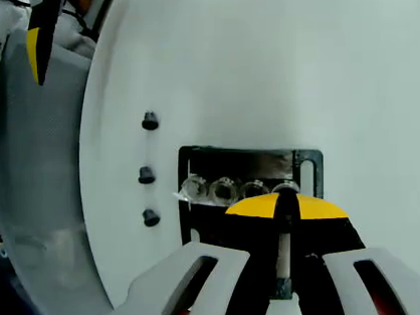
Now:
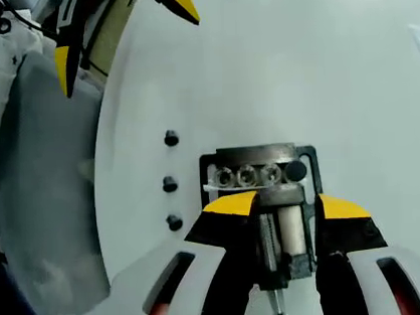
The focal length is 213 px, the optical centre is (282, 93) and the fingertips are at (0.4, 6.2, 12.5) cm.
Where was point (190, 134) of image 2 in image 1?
[172, 116]
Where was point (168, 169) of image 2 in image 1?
[146, 157]
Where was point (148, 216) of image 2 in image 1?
[124, 210]
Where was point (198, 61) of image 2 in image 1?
[192, 31]
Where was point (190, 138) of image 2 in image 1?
[172, 122]
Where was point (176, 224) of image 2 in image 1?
[152, 220]
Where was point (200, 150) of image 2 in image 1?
[181, 140]
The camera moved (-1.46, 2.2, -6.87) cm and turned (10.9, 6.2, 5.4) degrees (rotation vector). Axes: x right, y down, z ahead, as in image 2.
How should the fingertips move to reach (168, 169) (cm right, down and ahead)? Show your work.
Match in image 1: (146, 157)
Lens distortion: too large to triangulate
Depth ≈ 22.0 cm
Right of the camera ≈ -13.8 cm
Down from the camera ≈ 9.2 cm
From the fingertips = (right, down, depth) - fingertips = (-13.8, 9.2, 22.0) - (0.4, 6.2, 12.5) = (-14.2, 3.0, 9.5) cm
Would closing now pinch that exact spot? no
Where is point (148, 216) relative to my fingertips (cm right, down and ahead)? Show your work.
Match in image 1: (124, 210)
Lens distortion: too large to triangulate
Depth ≈ 18.8 cm
Right of the camera ≈ -16.2 cm
Down from the camera ≈ 14.9 cm
From the fingertips = (right, down, depth) - fingertips = (-16.2, 14.9, 18.8) - (0.4, 6.2, 12.5) = (-16.6, 8.7, 6.3) cm
Would closing now pinch that exact spot? no
